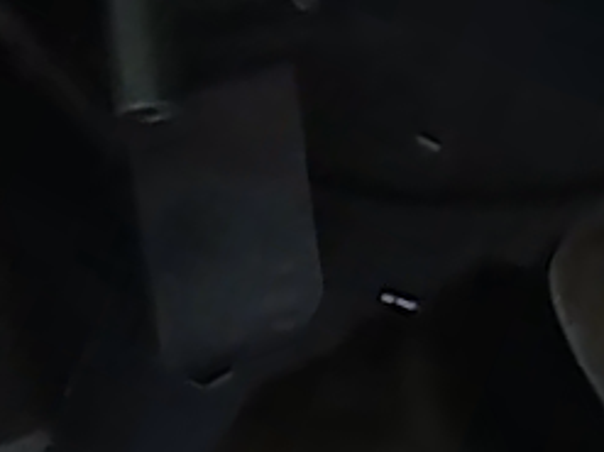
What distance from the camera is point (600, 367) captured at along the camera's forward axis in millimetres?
423

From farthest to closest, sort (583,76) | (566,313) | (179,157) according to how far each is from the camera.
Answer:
(583,76) → (179,157) → (566,313)

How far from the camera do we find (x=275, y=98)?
3.786 feet

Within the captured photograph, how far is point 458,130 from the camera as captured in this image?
1406 mm

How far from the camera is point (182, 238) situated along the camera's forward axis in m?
1.16

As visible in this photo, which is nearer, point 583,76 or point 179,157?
point 179,157

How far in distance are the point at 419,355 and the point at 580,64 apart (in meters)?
0.95

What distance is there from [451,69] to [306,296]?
281mm

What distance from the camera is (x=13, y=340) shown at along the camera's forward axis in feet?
2.52

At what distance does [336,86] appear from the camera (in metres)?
1.35

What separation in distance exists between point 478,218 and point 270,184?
1.093ft

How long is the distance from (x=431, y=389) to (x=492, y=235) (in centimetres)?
102.1

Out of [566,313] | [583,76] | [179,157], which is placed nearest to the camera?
[566,313]

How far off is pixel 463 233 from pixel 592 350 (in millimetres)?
1035

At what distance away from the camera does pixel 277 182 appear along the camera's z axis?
1191 mm

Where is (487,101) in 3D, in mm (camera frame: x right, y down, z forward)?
(181, -123, 1387)

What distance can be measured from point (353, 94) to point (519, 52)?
162 mm

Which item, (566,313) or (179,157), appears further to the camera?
(179,157)

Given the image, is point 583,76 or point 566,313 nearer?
point 566,313

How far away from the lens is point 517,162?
1.43 metres

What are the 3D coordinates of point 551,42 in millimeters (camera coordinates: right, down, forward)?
(235, -174, 1344)

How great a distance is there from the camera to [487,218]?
145.3 centimetres

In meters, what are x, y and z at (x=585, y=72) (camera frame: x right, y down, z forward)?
(0.270, -0.149, 1.369)
